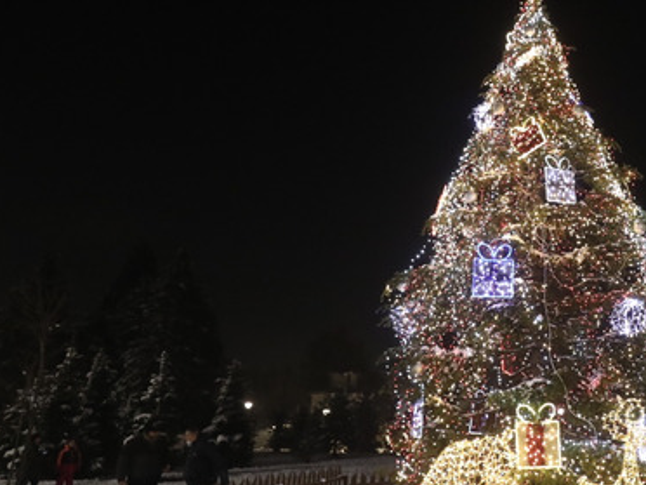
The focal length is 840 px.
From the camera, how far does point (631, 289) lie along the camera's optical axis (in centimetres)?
1186

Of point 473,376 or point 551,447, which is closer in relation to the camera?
point 551,447

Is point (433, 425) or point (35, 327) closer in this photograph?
point (433, 425)

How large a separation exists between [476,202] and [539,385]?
2.88 meters

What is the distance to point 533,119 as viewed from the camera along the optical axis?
39.6 feet

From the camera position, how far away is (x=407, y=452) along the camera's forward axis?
1321cm

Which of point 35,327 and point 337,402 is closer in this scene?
point 35,327

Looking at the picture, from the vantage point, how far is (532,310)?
1199 centimetres

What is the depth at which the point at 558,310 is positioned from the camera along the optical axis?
39.7 ft

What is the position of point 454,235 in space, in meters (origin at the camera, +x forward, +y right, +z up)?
(12.66, 1.99, 0.10)

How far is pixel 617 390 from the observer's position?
11711 millimetres

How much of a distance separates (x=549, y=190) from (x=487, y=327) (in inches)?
86.9

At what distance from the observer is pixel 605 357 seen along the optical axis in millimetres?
11777

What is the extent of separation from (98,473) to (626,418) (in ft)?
94.1

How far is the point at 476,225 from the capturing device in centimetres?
1232

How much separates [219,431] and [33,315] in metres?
9.68

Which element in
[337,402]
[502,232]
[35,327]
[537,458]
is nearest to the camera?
[537,458]

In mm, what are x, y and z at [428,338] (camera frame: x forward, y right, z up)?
(12677, 1592, -1455)

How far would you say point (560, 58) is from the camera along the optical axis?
40.5 ft

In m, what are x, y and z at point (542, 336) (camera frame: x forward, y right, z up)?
(11.92, 3.19, -1.38)

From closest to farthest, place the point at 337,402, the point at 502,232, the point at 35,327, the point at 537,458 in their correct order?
the point at 537,458
the point at 502,232
the point at 35,327
the point at 337,402

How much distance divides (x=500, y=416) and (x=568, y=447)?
3.63ft

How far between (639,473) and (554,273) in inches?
123
